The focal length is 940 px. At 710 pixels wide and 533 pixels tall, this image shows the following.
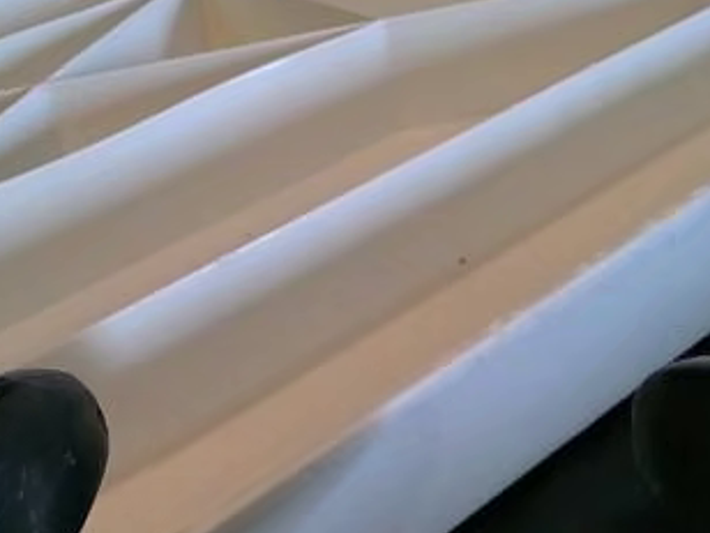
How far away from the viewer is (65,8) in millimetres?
345

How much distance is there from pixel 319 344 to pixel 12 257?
7.0 centimetres

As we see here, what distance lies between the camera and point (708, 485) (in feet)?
0.300

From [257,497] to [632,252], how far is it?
6.7 centimetres

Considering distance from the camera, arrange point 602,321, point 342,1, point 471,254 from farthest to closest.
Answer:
point 342,1 → point 471,254 → point 602,321

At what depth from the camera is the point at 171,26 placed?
0.291 m

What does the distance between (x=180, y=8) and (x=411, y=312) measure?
15.7 cm

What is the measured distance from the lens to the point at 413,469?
12.7cm

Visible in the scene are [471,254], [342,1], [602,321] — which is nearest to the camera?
[602,321]

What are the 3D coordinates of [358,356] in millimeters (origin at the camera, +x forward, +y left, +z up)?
(176, 0, -17)

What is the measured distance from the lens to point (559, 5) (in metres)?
0.246

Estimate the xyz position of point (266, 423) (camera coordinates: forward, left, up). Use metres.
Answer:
(0.163, 0.016, -0.028)

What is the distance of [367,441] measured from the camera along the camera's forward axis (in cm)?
11.9

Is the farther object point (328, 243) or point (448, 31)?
point (448, 31)

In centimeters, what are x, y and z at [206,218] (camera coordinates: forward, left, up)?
(21.9, 3.5, 1.1)

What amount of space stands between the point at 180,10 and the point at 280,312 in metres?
0.159

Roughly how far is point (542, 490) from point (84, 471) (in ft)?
0.266

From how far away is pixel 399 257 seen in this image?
0.184 meters

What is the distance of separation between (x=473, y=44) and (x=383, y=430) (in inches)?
5.94

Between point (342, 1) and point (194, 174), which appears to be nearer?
point (194, 174)

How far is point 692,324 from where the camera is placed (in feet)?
0.538

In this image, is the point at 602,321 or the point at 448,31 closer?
the point at 602,321

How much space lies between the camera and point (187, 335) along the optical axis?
159mm
